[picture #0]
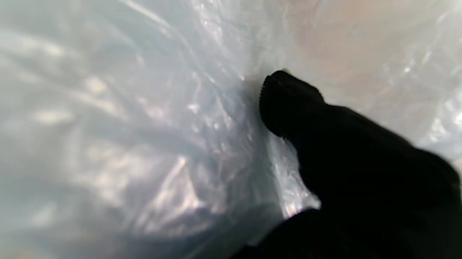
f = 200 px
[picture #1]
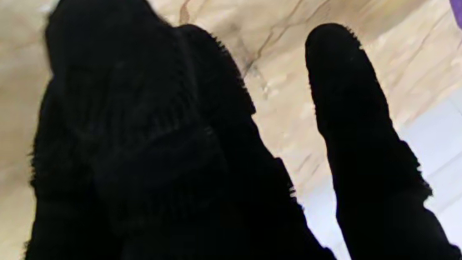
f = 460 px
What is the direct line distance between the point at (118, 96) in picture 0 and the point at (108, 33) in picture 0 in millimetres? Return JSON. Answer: {"result_mm": 25}
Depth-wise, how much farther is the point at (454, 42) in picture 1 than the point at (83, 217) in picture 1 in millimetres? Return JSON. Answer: {"result_mm": 208}
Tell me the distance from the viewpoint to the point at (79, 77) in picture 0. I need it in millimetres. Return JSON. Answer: {"result_mm": 68}
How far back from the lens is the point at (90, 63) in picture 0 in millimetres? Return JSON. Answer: {"result_mm": 70}
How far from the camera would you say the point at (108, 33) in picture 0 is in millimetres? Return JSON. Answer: {"result_mm": 74}
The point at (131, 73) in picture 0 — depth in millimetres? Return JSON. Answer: {"result_mm": 76}
